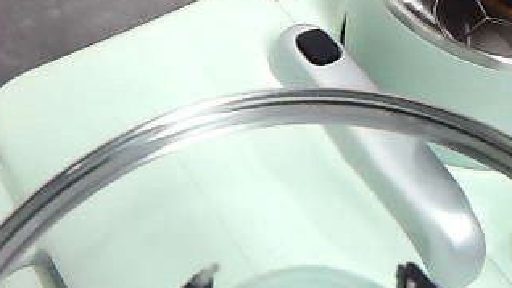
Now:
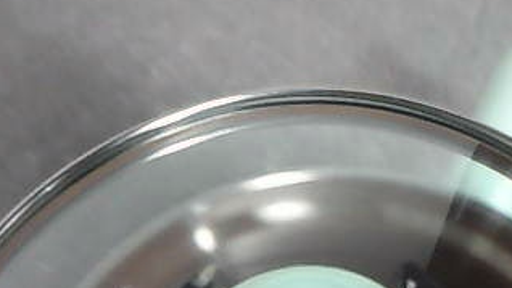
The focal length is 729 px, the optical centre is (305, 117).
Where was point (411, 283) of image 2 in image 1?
on the gripper
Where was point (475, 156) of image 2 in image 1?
moved
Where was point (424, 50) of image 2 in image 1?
out of view
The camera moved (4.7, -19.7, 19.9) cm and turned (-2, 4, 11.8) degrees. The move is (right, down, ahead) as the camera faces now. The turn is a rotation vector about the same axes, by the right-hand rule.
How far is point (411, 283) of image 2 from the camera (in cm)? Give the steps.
Match in image 1: it moves with the camera, so can't triangulate
Depth ≈ 12.1 cm
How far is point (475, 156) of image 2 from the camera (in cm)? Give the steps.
Match in image 1: it moved, so can't triangulate
Depth ≈ 16.7 cm
